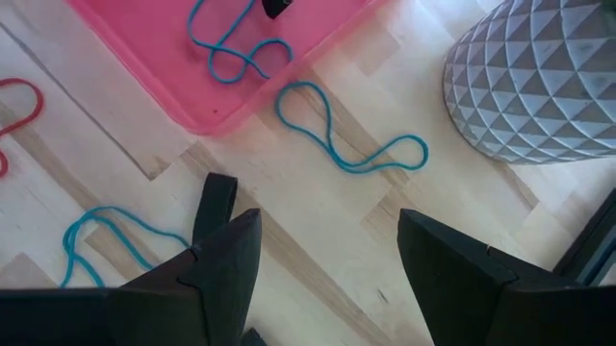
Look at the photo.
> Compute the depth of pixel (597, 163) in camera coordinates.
11.2 in
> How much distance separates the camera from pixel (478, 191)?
10.4 in
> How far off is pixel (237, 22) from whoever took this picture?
9.5 in
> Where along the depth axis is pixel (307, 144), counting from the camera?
9.6 in
